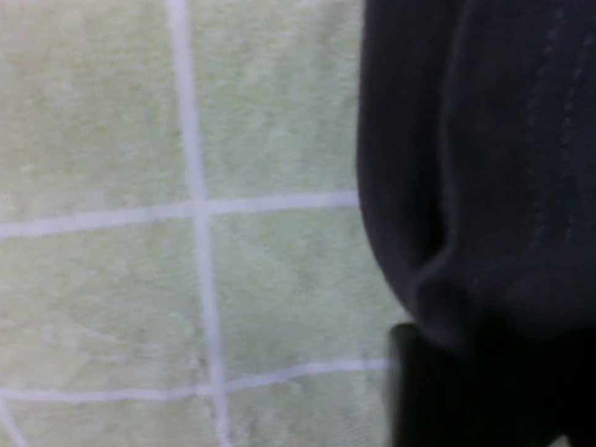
camera-to-tablecloth at (75, 186) distance (millimetres) = 95
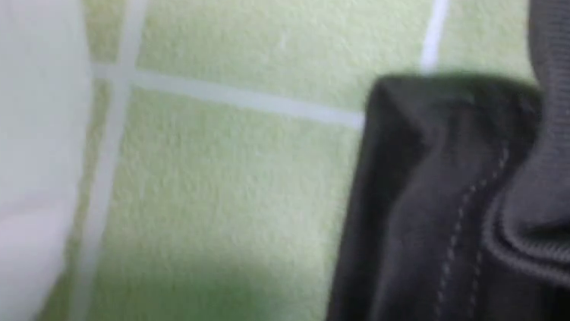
camera-to-spot at pixel (404, 35) distance (millimetres) = 108
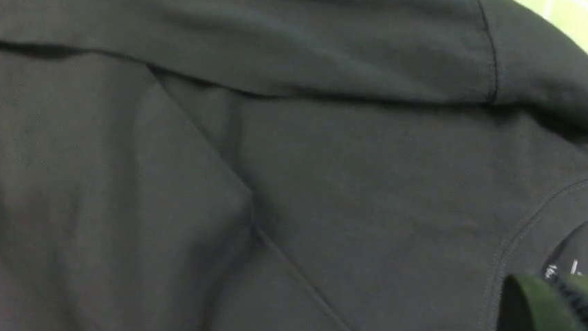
camera-to-shirt at (215, 140) distance (millimetres) = 314
